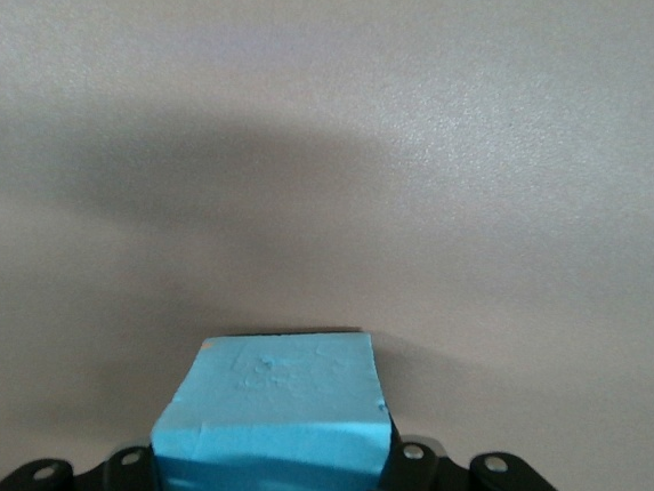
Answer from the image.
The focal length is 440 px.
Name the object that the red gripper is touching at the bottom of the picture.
The gripper parts are black, not red, and they are at the sides of a light blue block.

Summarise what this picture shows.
A light blue block with a dented top sits between black gripper parts at the bottom of the view, in front of a plain greyish surface with soft shadows.

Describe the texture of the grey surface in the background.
Finely pebbled with a slight sheen

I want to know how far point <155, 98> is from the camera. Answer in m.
0.151 m

